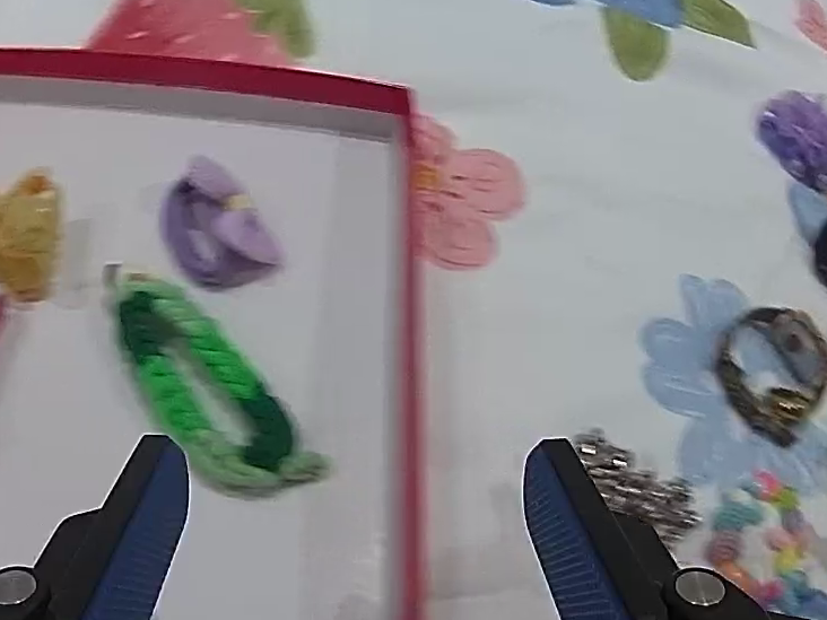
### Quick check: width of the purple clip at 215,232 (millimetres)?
approximately 35 millimetres

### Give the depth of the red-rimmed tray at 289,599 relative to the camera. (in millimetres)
approximately 184 millimetres

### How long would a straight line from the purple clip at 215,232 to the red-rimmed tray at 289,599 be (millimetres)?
approximately 127 millimetres

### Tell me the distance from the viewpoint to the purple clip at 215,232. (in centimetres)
approximately 24.3 centimetres

